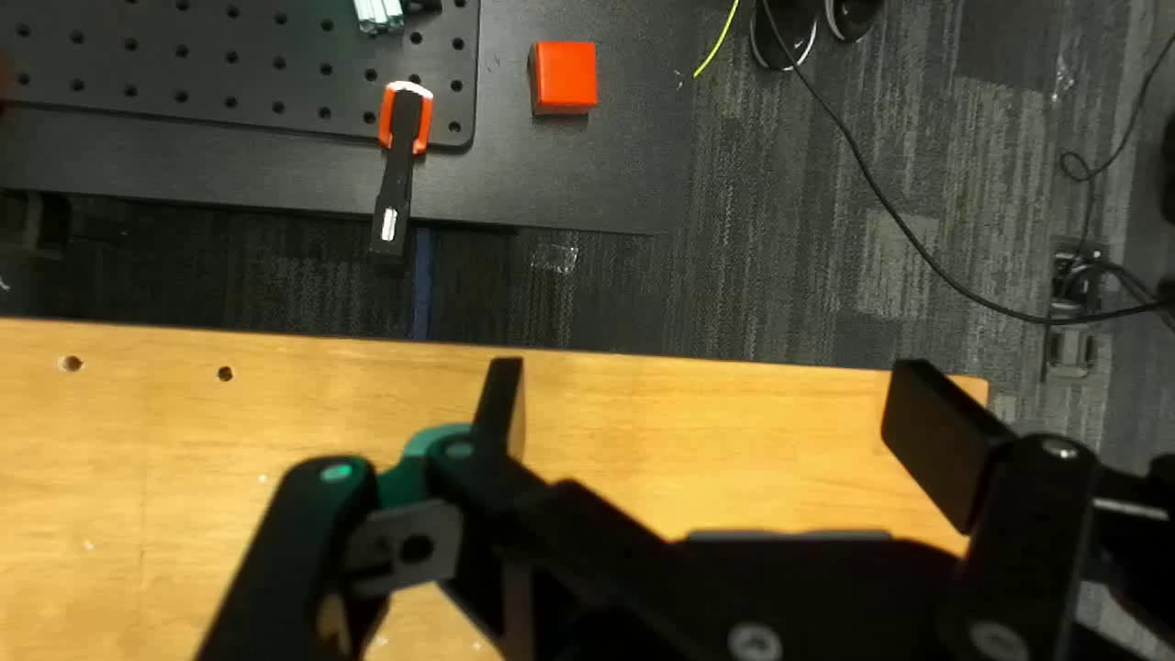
- the red block located at 564,77 est. width: 43 millimeters.
- the black side bench located at 275,166 distance from viewpoint: 410 millimeters.
- range to the red block located at 564,77: 427 millimeters.
